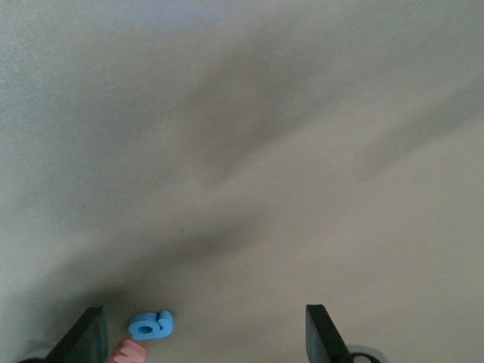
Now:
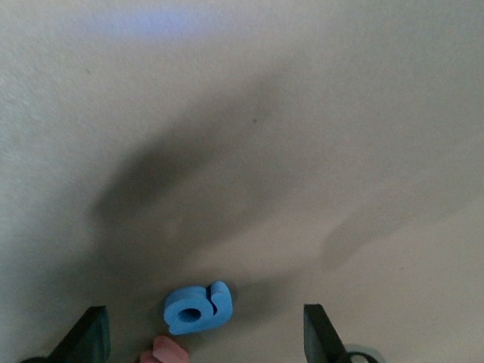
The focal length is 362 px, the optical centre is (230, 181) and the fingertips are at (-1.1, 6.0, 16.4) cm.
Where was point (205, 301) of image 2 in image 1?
[155, 322]
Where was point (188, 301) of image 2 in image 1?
[145, 322]
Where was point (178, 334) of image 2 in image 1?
[138, 340]
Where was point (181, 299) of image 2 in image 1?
[140, 320]
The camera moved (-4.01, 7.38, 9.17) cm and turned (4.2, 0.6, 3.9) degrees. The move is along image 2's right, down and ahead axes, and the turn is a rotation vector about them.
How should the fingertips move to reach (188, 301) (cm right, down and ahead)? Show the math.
In image 1: (145, 322)
Lens distortion: small
With the camera's turn undone = (145, 322) rotated by (-4.2, -0.6, -3.9) degrees = (149, 360)
Shift in y = 360 - 301 = 59 px
Pixels from centre = 360 - 181 = 179 px
Depth = (focal length × move down - pixels from centre × move ahead) / shift = (362 × 7.38 - 179 × 9.17) / 59 = (2671.56 - 1641.43) / 59 = 1030.13 / 59 = 17.5 cm
Right of the camera = (x - centre x) × depth / focal length = (188 - 230) × 17.5 / 362 = -2.0 cm
Down from the camera = (y - centre y) × depth / focal length = (301 - 181) × 17.5 / 362 = 5.8 cm
Offset = (right, down, depth) - fingertips = (-2.0, 5.8, 17.5) - (-1.1, 6.0, 16.4) = (-0.9, -0.2, 1.1) cm
Would the fingertips close on that exact spot? maybe
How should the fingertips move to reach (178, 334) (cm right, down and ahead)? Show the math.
In image 1: (138, 340)
Lens distortion: small
With the camera's turn undone = (138, 340) rotated by (-4.2, -0.6, -3.9) degrees = (143, 380)
Shift in y = 380 - 334 = 46 px
Pixels from centre = 380 - 181 = 199 px
Depth = (focal length × move down - pixels from centre × move ahead) / shift = (362 × 7.38 - 199 × 9.17) / 46 = (2671.56 - 1824.83) / 46 = 846.73 / 46 = 18.4 cm
Right of the camera = (x - centre x) × depth / focal length = (178 - 230) × 18.4 / 362 = -2.6 cm
Down from the camera = (y - centre y) × depth / focal length = (334 - 181) × 18.4 / 362 = 7.8 cm
Offset = (right, down, depth) - fingertips = (-2.6, 7.8, 18.4) - (-1.1, 6.0, 16.4) = (-1.5, 1.8, 2.0) cm
Would the fingertips close on that exact spot? no
